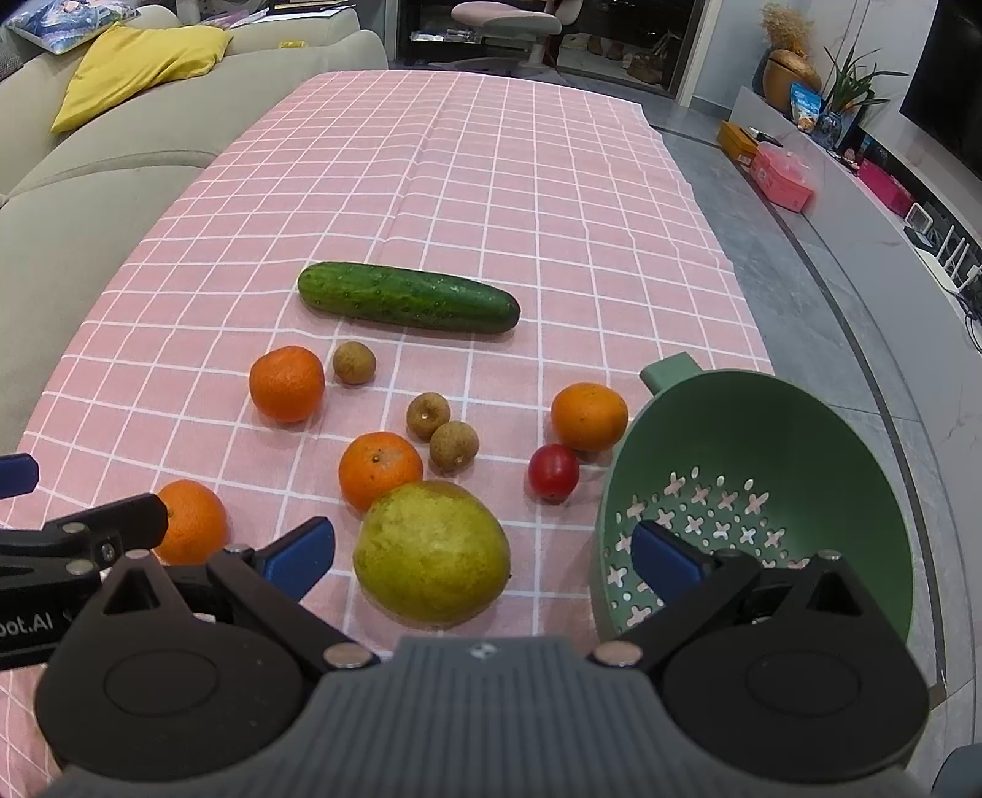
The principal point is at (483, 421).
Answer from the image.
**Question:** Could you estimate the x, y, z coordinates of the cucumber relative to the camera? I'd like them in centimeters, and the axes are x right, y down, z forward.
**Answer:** (-4.8, -7.4, 28.8)

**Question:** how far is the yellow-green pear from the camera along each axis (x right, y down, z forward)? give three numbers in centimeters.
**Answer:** (-2.0, 5.4, 17.2)

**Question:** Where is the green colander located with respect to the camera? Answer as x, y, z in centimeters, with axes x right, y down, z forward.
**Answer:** (18.6, 1.1, 22.8)

